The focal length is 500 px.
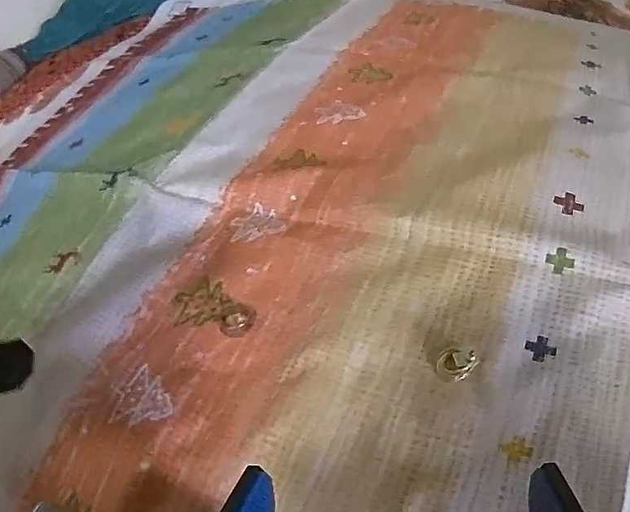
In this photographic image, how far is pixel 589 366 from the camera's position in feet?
0.708

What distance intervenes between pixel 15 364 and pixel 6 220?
1.121 feet

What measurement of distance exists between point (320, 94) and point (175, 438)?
12.23 inches

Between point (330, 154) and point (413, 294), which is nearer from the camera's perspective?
point (413, 294)

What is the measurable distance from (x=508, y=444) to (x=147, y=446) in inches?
7.00

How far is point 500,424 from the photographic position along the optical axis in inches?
8.19

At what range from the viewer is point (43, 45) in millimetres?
746

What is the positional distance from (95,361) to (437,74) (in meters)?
0.359

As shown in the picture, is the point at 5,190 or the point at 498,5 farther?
the point at 498,5

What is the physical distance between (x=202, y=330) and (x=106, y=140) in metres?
0.281

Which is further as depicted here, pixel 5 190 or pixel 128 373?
pixel 5 190

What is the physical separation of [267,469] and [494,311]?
0.140 meters

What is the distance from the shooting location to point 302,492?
20.7 cm

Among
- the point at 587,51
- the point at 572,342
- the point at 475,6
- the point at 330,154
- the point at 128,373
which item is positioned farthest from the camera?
the point at 475,6

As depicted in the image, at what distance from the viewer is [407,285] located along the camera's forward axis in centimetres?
27.4

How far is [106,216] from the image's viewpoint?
14.57 inches

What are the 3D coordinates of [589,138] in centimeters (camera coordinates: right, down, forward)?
(20.1, -9.8, 33.6)

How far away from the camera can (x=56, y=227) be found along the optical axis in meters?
0.380

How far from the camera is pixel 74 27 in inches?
29.33

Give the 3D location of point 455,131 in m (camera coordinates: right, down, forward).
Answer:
(0.101, -0.097, 0.364)

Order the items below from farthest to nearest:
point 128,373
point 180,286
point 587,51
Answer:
point 587,51 > point 180,286 > point 128,373

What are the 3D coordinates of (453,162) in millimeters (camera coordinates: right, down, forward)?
(93, -67, 337)

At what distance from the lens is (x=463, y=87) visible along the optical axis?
1.336ft
